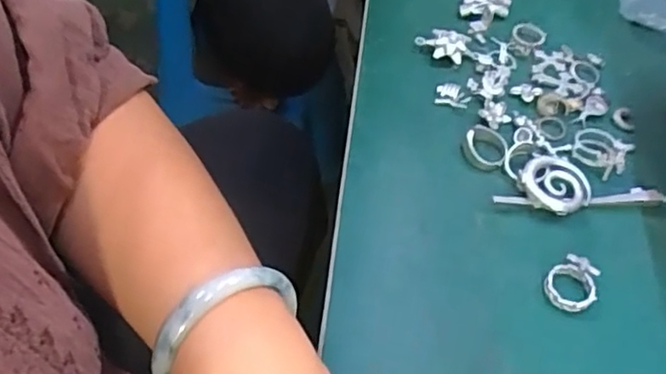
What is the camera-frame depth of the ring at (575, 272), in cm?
31.2
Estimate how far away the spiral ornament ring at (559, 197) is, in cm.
35.0
